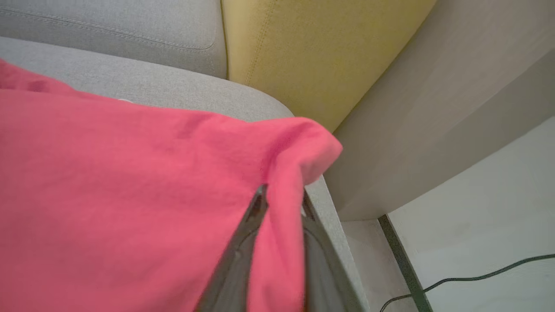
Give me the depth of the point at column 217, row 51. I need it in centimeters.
Around 44.0 centimeters
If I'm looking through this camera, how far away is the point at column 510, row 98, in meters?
Around 0.328 meters
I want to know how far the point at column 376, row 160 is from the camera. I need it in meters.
Around 0.498 meters
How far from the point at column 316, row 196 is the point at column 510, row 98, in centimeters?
Around 36.8 centimeters
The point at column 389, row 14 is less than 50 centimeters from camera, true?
Yes
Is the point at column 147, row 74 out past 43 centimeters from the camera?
No
